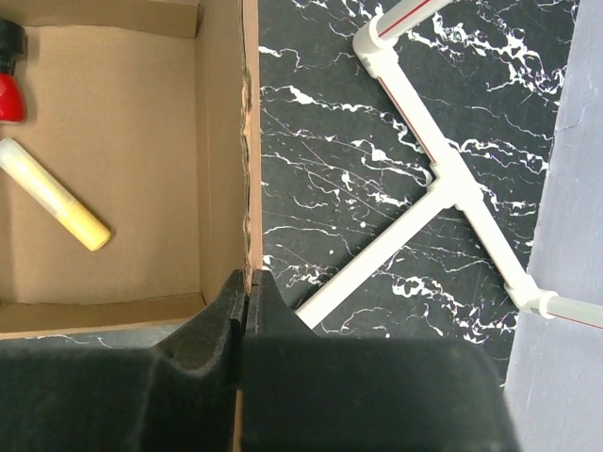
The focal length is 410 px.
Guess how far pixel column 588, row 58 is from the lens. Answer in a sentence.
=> As far as I can tell, pixel column 588, row 58 is 54.8 cm from the camera.
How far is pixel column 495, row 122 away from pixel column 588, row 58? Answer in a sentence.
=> Between pixel column 495, row 122 and pixel column 588, row 58, the distance is 15.2 cm.
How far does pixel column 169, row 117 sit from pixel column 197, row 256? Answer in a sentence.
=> Pixel column 197, row 256 and pixel column 169, row 117 sit about 13.8 cm from each other.
